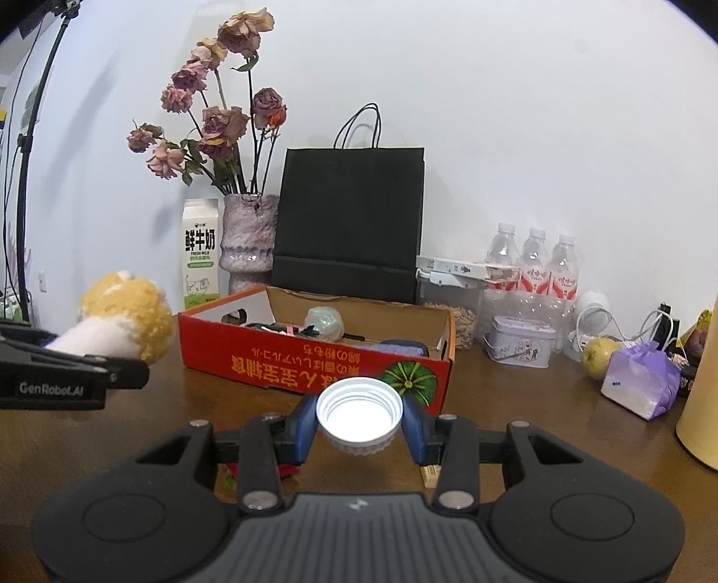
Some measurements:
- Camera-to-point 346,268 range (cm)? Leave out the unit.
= 54.5
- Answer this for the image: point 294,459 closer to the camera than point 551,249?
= yes
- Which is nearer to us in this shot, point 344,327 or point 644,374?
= point 644,374
